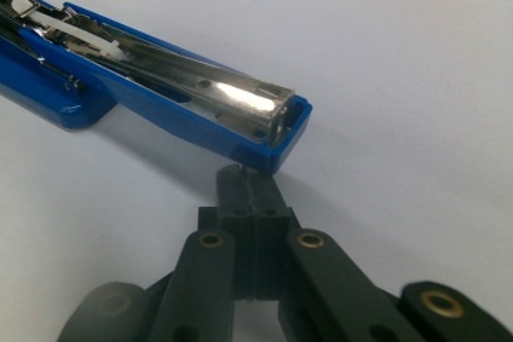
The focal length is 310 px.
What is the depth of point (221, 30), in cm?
16.9
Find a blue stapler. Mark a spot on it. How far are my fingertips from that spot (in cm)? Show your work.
Where the fingertips would meet: pixel (237, 188), depth ≈ 11.2 cm
Blue stapler: pixel (71, 63), depth ≈ 11.4 cm
Ahead = object depth - fingertip depth = 11.4 - 11.2 = 0.2 cm
Right of the fingertips ≈ -6.1 cm
Down from the fingertips ≈ -4.6 cm
Distance = √(ahead² + right² + down²) = √(0.2² + (-6.1)² + (-4.6)²) = 7.6 cm
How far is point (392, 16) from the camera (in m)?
0.174
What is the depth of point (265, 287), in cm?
7.5
